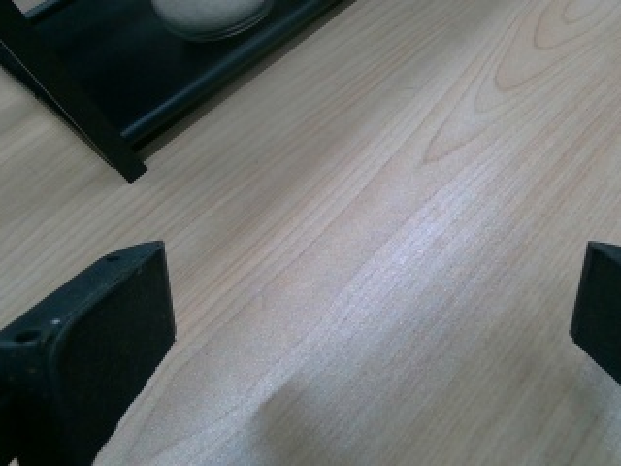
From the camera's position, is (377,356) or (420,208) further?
(420,208)

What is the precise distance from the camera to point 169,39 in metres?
0.227

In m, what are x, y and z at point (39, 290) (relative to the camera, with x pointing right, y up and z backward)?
(-0.101, -0.021, -0.161)

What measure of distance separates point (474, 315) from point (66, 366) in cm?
9.4

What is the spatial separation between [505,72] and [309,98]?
82 millimetres

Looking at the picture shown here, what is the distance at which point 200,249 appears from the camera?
15.2 centimetres

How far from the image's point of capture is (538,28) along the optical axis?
17.7 centimetres

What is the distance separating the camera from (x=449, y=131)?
155 millimetres

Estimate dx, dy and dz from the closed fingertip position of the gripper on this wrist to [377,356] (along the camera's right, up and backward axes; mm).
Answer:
(4, -26, 0)

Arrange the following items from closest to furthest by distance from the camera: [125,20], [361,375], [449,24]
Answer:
[361,375]
[449,24]
[125,20]

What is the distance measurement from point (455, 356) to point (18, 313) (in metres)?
0.151

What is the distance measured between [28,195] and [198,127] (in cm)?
8.5

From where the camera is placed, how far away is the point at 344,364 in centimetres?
11.4

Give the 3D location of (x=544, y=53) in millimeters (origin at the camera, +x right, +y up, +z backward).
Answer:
(95, 73, -166)

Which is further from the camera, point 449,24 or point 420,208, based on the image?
point 449,24

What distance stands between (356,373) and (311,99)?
12.3cm

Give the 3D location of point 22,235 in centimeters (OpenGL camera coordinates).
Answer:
(-12.1, -0.1, -18.2)

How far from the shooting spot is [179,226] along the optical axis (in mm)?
161

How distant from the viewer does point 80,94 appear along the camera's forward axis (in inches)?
6.11

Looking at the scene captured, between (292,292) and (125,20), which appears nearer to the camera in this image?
(292,292)

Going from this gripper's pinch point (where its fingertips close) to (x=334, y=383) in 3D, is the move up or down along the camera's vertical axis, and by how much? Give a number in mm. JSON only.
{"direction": "down", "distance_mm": 33}

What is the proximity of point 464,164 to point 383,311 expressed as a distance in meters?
0.061

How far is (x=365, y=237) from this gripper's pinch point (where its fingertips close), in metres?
0.025

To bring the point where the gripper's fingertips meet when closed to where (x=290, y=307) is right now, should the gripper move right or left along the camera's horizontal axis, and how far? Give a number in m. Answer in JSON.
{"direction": "left", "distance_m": 0.020}

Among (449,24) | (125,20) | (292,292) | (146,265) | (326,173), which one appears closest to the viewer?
(146,265)

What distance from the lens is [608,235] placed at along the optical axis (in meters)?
0.115

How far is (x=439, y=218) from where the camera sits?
0.438ft
